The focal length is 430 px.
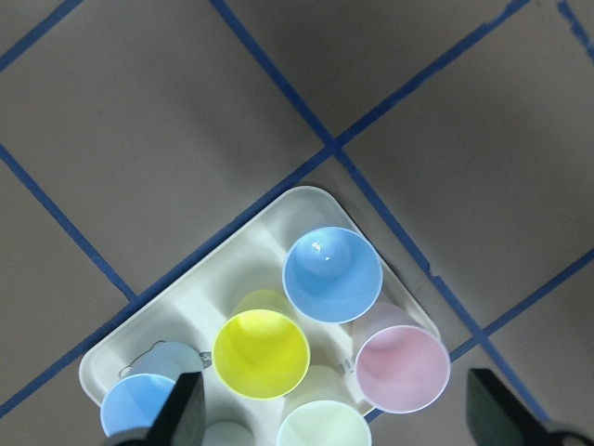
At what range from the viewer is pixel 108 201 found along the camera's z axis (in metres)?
0.36

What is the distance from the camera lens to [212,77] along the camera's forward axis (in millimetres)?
352

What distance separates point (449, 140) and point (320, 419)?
10.09 inches

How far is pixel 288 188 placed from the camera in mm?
366

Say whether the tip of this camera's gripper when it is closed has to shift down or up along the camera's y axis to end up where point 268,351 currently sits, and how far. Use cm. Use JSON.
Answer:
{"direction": "down", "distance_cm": 4.9}

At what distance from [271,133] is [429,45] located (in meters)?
0.15

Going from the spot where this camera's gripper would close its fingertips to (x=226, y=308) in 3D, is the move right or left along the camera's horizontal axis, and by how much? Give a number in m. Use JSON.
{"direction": "left", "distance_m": 0.076}

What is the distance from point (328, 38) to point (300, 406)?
0.960 feet

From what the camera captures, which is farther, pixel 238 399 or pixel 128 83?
pixel 238 399

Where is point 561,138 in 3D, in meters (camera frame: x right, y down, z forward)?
(0.224, -0.074, 0.368)

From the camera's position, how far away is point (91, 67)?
34.8 centimetres

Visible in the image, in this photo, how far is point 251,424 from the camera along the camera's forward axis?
39.3 cm

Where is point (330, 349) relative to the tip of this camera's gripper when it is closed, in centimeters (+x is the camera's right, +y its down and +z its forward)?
(1.5, 5.3, 22.2)

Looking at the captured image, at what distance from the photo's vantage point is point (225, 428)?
0.39m

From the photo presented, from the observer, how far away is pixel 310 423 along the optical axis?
355 millimetres

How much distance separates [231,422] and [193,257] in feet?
0.51

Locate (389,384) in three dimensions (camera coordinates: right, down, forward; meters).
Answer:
(0.068, 0.120, 0.325)

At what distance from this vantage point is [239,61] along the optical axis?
1.149 feet

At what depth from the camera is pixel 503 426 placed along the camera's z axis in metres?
0.12

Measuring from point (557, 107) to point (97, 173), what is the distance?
39.1 cm

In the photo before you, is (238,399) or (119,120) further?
(238,399)

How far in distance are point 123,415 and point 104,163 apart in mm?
205

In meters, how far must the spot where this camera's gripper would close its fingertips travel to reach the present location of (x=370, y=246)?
0.18

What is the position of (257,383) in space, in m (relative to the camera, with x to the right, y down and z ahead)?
(-0.033, 0.125, 0.339)

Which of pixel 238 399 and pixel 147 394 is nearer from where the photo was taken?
pixel 147 394
